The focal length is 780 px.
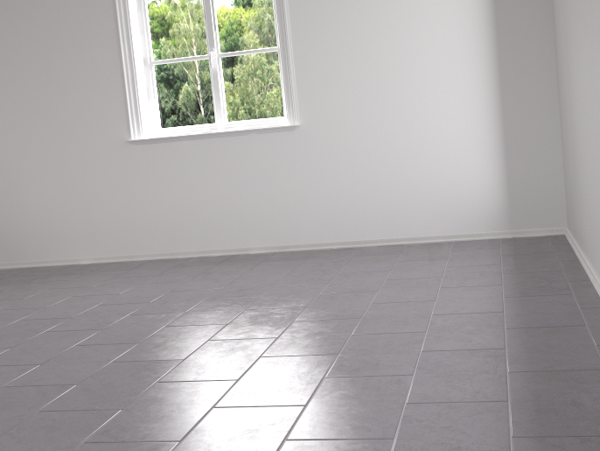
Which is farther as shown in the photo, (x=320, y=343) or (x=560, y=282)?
(x=560, y=282)

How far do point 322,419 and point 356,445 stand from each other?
219mm

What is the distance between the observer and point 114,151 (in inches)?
220

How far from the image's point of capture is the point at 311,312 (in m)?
3.57

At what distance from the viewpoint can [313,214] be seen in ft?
17.4

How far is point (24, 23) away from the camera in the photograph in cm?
560

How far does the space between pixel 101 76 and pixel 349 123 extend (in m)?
1.80

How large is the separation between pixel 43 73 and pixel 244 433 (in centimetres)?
413

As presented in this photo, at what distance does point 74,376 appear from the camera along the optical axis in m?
2.99

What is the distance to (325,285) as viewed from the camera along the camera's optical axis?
4110 millimetres

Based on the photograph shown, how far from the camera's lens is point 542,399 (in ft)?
7.32

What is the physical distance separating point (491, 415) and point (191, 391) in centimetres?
102

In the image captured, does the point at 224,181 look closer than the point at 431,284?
No

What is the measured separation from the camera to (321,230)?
5.29m

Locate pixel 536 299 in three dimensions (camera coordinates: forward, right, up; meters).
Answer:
(3.35, 1.03, -0.33)

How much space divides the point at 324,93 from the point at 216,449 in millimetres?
3368

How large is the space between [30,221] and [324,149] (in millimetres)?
2279

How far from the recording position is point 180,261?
213 inches

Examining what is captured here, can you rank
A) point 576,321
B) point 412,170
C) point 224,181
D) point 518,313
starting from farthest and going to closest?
point 224,181 → point 412,170 → point 518,313 → point 576,321

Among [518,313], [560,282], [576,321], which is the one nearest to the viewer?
[576,321]

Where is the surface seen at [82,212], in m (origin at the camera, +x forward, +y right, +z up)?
(5.71, -1.56, 0.10)

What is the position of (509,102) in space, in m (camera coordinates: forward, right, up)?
(4.87, 1.34, 0.79)

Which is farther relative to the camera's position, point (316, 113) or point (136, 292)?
point (316, 113)
